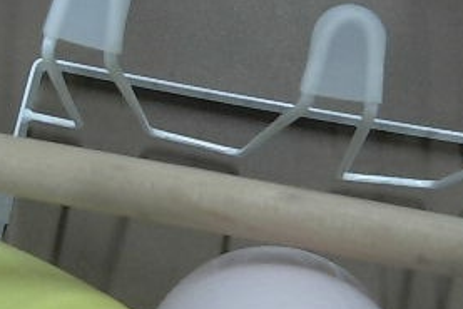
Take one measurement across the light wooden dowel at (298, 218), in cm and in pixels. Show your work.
Physical size ≈ 1.2 cm
Opposite edges: (294, 244), (304, 189)
Size in pixels = √((304 - 294)² + (244 - 189)²) = 56 px
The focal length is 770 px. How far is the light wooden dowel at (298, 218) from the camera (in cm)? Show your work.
Distance = focal length × physical size / size in pixels = 770 × 1.2 / 56 = 16.5 cm
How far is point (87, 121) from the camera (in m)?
0.35
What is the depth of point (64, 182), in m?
0.17
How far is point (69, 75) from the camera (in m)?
0.35
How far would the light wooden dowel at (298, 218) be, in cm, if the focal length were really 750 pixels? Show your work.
Distance = focal length × physical size / size in pixels = 750 × 1.2 / 56 = 16.1 cm
